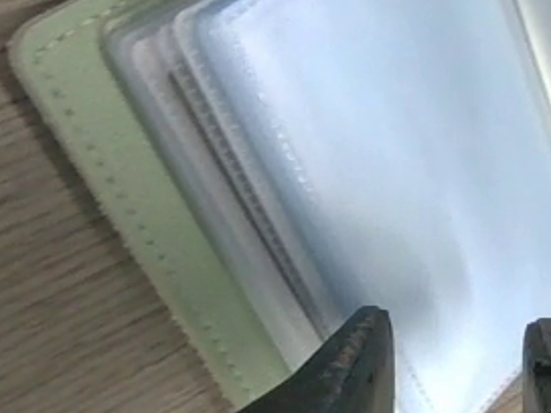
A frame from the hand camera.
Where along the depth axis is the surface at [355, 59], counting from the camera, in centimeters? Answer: 14.2 cm
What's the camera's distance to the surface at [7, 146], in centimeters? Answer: 13.8 cm
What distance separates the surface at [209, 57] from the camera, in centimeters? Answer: 13.1 cm
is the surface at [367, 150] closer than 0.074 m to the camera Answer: No
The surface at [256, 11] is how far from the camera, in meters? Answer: 0.131 m
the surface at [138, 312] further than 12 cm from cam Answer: Yes
